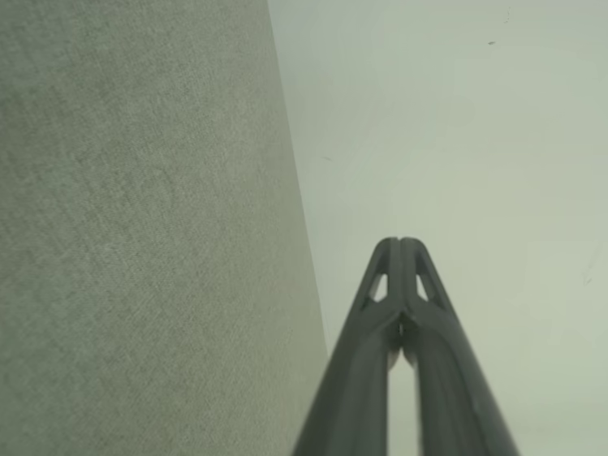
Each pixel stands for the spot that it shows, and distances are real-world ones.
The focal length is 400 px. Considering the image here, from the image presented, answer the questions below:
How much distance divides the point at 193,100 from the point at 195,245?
0.268 feet

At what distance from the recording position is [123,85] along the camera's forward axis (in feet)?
0.61

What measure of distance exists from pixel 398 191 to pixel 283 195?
25.2cm

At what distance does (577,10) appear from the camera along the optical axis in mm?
423

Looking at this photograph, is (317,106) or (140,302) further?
(317,106)

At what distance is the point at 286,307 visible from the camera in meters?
0.41

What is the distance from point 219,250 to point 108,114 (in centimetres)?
11.1

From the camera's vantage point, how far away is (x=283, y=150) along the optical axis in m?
0.40

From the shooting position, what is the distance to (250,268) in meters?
0.32

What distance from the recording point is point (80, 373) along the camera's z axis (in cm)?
17.2

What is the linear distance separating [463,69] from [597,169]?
0.24 metres

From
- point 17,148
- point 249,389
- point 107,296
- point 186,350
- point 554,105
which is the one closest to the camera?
point 17,148

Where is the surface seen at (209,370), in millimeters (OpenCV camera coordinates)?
(-58, 90, 260)

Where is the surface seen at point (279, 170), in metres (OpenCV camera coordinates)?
(-0.021, -0.054, 0.384)

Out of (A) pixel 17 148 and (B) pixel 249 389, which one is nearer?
(A) pixel 17 148

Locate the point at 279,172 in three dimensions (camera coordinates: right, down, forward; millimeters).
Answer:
(-21, -53, 384)

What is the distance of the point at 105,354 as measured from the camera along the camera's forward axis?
0.601 feet

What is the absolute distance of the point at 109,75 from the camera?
178mm

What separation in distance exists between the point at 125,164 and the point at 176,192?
0.121 ft

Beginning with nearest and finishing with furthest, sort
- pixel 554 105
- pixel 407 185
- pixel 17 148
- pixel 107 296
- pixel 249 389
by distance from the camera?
pixel 17 148 < pixel 107 296 < pixel 249 389 < pixel 554 105 < pixel 407 185

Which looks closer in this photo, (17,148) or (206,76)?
(17,148)

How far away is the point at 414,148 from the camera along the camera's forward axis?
55.4 centimetres

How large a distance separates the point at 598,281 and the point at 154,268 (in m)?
0.66
